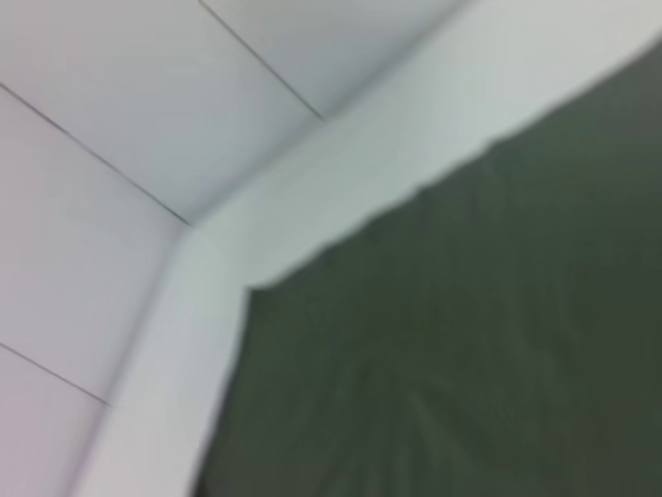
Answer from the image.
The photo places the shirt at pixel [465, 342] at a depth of 0.452 meters.
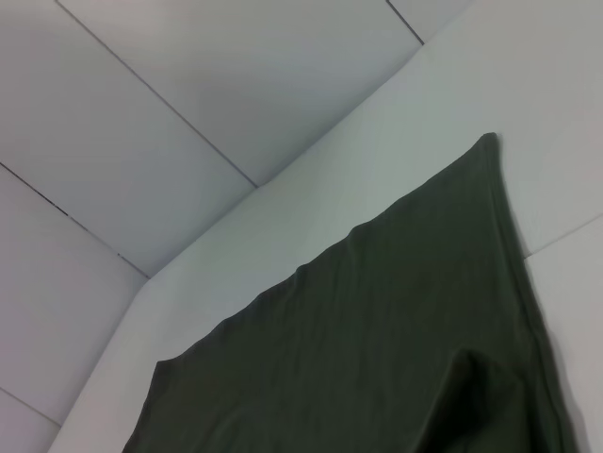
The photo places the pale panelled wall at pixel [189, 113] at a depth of 1.041 meters.
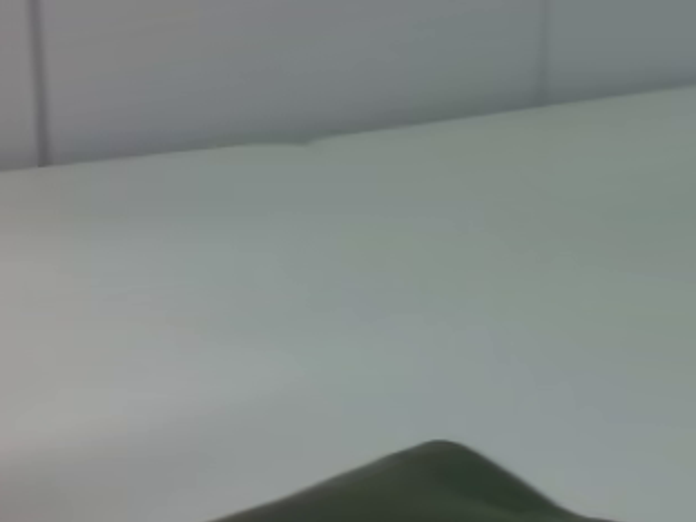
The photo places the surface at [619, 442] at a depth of 0.448 meters.
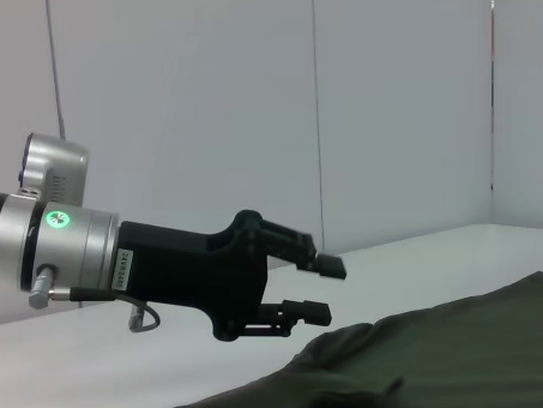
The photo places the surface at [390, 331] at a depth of 0.697 meters.
